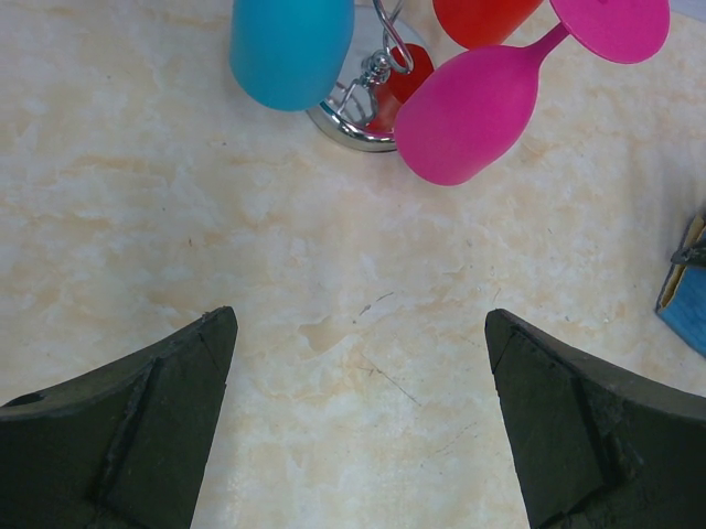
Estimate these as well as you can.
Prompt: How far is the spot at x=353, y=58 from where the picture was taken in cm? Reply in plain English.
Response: Approximately 40.1 cm.

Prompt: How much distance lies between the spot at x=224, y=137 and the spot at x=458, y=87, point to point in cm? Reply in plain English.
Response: Roughly 20.8 cm.

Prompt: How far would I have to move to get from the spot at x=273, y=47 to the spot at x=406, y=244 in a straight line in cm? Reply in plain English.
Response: The distance is about 21.6 cm.

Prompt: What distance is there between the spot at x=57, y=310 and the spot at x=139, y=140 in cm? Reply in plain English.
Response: About 14.8 cm.

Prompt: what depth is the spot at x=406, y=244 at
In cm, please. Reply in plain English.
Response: It's 41.6 cm away.

